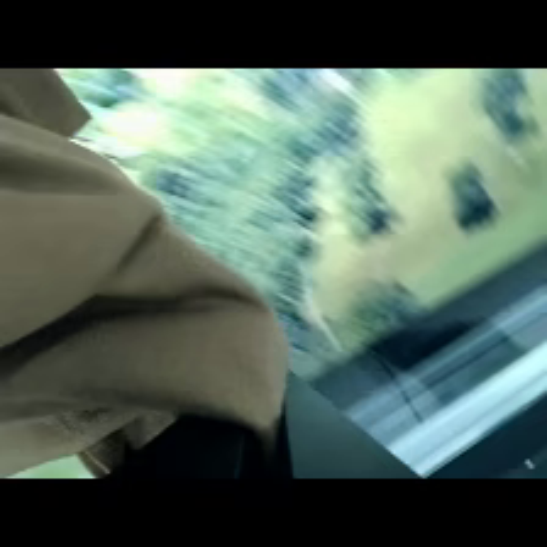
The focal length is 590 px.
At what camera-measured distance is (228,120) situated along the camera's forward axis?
264 millimetres

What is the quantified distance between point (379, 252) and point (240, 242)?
0.284 feet

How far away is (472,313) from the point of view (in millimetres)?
375

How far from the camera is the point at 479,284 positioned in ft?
1.213

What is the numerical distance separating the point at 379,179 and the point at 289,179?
54 mm

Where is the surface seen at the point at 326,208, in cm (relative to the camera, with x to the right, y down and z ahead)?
(3.7, -4.0, 30.5)

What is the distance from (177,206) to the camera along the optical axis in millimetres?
271

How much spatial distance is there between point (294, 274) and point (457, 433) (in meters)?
0.143

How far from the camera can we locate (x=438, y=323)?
1.210 ft

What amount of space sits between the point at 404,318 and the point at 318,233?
89mm

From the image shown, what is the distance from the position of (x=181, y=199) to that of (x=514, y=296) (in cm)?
23.5

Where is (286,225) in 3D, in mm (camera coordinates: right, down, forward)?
(16, -30, 301)

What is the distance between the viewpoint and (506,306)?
38.2cm

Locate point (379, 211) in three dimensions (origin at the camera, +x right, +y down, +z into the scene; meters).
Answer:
(0.068, -0.040, 0.320)

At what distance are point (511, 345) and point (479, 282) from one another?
0.044m

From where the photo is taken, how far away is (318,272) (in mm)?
321

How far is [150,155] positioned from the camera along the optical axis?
0.839 feet

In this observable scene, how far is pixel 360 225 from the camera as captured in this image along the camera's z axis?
0.319 metres
